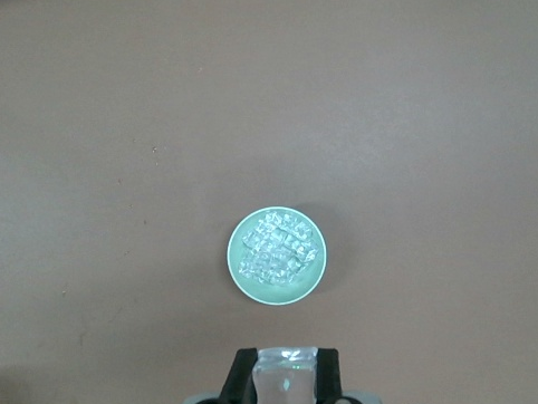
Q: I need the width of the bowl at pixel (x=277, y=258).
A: About 136 millimetres, judging by the image.
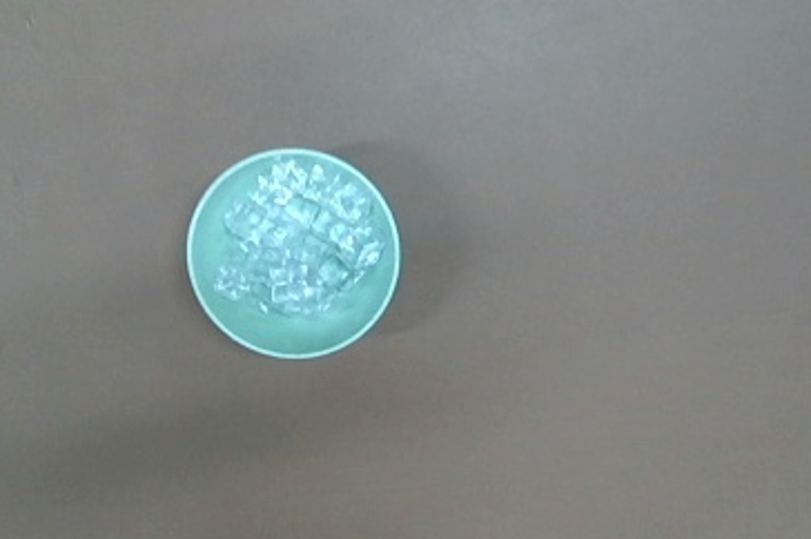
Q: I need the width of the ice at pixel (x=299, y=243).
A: About 110 millimetres, judging by the image.
